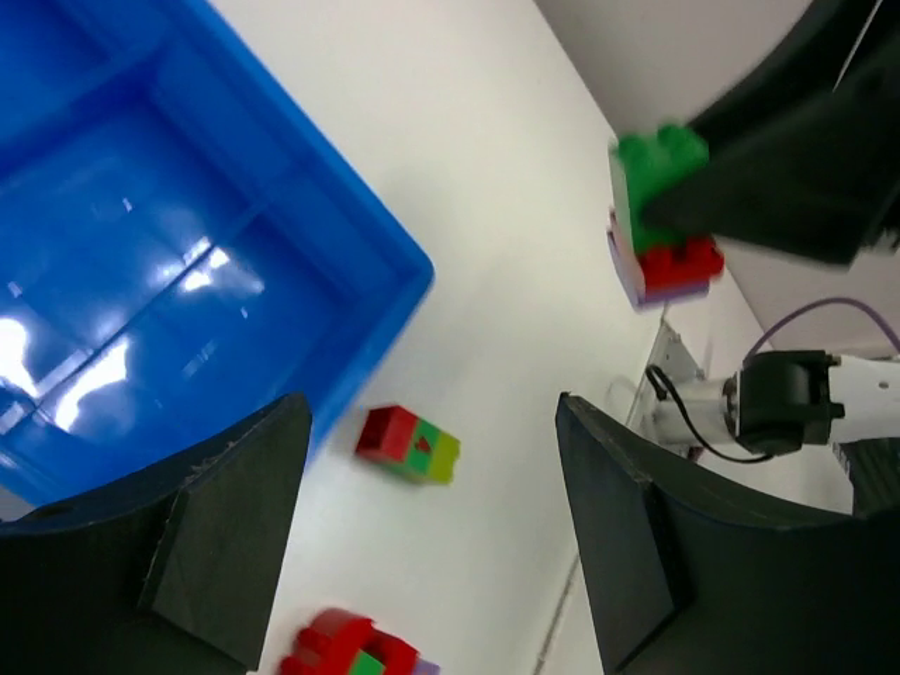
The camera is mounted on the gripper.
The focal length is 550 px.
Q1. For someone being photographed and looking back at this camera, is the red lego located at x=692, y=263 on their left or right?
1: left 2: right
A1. 1

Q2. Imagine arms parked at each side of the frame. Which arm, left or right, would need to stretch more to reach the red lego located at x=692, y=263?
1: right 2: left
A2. 2

